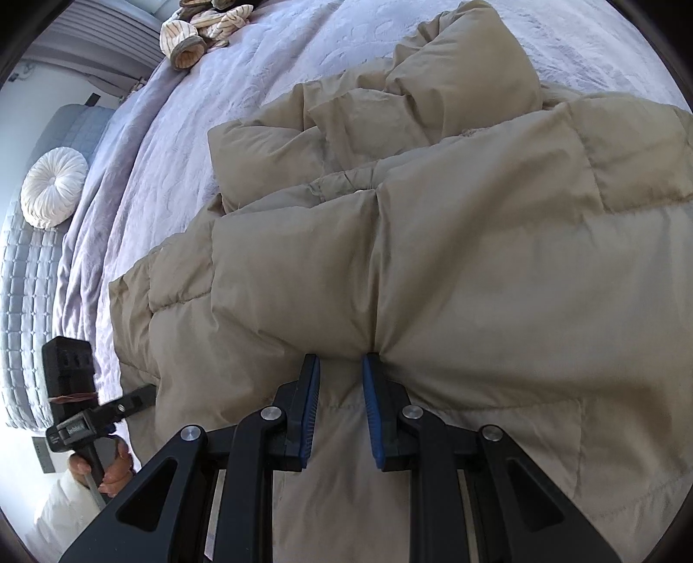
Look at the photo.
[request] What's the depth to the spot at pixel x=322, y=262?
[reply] Judging by eye, the spot at pixel x=322, y=262 is 109 millimetres from the camera.
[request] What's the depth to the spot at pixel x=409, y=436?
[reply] Judging by eye, the spot at pixel x=409, y=436 is 70 millimetres from the camera.
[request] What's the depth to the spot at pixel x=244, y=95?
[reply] Judging by eye, the spot at pixel x=244, y=95 is 252 millimetres from the camera.
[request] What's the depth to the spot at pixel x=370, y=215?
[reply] Judging by eye, the spot at pixel x=370, y=215 is 106 millimetres from the camera.
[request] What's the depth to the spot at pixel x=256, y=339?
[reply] Judging by eye, the spot at pixel x=256, y=339 is 119 millimetres from the camera.
